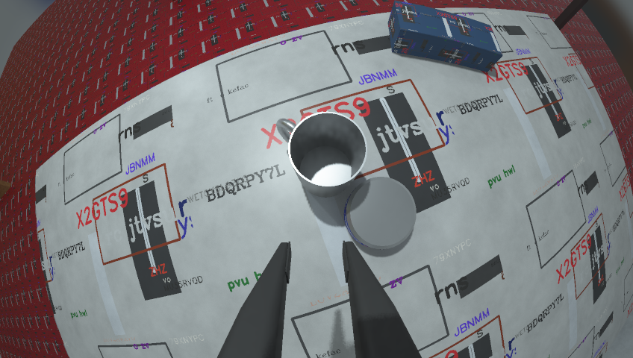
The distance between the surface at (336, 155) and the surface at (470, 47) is 11.3 inches.
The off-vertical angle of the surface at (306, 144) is 2°.
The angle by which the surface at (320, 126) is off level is 89°.
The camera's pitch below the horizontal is 78°.
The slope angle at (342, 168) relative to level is 0°.
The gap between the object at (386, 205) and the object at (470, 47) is 8.7 inches.
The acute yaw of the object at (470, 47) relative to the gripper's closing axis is 4°.
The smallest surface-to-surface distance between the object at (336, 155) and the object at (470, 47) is 7.6 inches.
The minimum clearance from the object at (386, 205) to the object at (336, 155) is 0.3 inches.
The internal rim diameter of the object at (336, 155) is 2.8 inches.
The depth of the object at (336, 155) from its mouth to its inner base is 3.6 inches.
